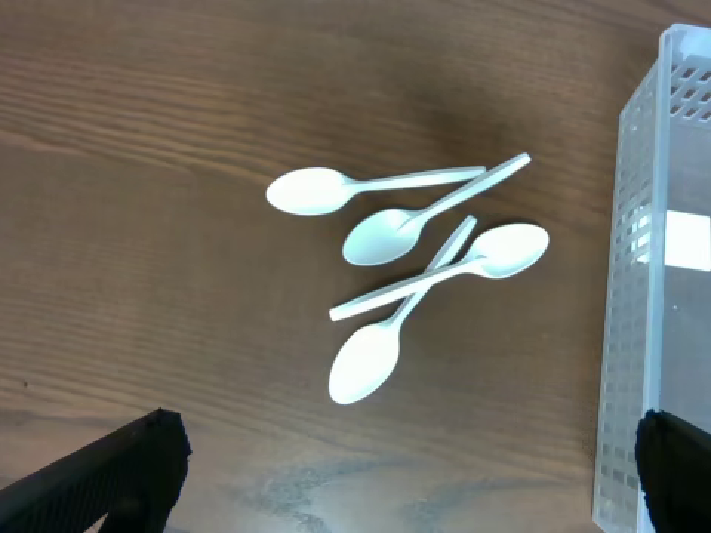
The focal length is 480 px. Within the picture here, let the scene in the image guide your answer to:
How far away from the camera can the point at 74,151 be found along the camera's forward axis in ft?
1.30

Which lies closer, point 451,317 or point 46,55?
point 451,317

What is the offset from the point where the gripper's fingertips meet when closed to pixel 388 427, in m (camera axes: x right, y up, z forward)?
(0.015, -0.078, 0.238)

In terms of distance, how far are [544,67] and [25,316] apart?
0.44 m

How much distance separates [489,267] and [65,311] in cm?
30.9

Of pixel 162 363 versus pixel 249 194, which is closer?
pixel 162 363

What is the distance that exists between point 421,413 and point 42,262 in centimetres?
29.8

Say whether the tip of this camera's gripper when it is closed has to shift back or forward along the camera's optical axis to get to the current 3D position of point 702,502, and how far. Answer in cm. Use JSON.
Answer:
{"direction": "back", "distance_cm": 2.5}

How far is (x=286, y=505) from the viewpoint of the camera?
1.070 ft

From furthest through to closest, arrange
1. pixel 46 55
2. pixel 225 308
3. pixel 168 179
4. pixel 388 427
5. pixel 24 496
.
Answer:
pixel 46 55
pixel 168 179
pixel 225 308
pixel 388 427
pixel 24 496

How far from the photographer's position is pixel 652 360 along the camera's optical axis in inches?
9.84

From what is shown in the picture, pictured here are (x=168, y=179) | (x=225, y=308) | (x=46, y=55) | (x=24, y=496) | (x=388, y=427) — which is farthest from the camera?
(x=46, y=55)

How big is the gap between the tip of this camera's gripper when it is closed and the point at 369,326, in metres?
0.25

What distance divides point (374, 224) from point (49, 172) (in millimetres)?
254

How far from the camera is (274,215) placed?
1.227ft

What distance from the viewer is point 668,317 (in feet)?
1.10

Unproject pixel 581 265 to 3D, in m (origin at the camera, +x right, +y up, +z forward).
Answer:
(0.172, 0.001, 0.350)

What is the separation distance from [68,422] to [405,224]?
271 millimetres

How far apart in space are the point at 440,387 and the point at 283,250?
0.15 metres

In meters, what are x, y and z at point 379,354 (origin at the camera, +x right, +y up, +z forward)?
(0.018, -0.062, 0.338)

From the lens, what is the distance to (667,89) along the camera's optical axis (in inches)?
11.25

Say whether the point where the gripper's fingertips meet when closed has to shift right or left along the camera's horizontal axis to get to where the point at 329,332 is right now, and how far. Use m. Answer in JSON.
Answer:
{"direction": "left", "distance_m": 0.027}

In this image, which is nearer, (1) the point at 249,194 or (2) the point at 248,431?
(2) the point at 248,431

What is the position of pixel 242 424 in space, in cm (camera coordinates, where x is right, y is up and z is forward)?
(-7.7, -10.9, 34.0)

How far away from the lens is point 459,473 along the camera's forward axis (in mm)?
323

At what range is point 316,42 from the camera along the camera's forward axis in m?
0.41

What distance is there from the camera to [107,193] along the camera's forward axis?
15.21 inches
